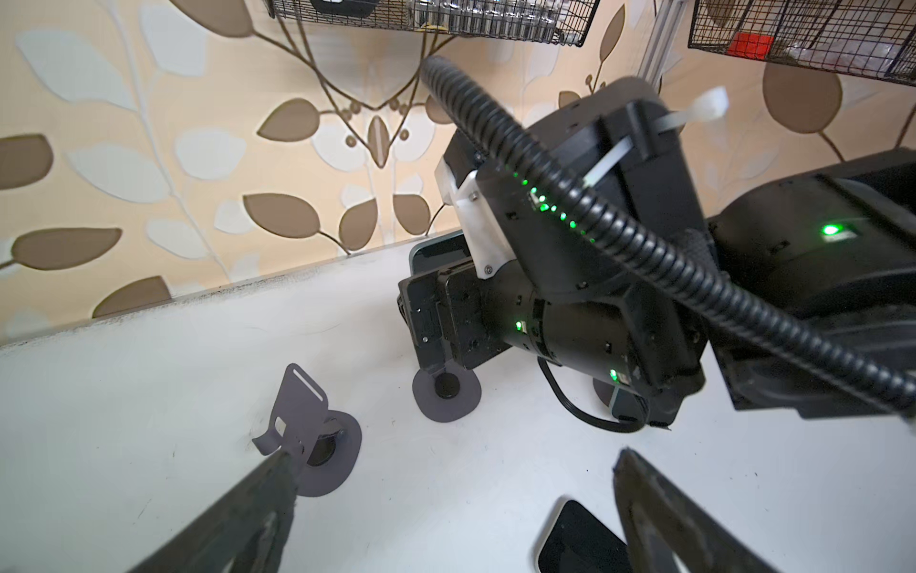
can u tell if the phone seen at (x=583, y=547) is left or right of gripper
Hmm, right.

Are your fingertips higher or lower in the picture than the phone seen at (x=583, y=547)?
The fingertips are higher in the picture.

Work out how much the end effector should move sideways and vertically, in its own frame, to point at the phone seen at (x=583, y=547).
It's 11.5 centimeters to the right and 23.7 centimeters down.

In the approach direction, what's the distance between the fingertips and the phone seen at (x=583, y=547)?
Approx. 9.5 centimeters.

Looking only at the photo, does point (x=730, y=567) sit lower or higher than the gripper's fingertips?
Point (x=730, y=567) is lower in the photo.

